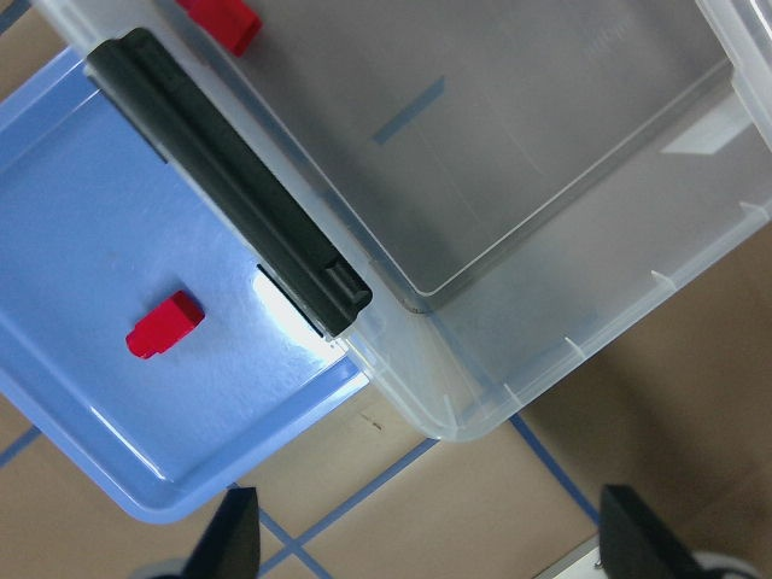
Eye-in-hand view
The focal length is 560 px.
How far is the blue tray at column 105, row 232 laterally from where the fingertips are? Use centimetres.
24.0 cm left
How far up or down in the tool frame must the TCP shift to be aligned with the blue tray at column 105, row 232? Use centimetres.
7.5 cm up
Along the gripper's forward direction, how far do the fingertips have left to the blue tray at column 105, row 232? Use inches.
11.7 in
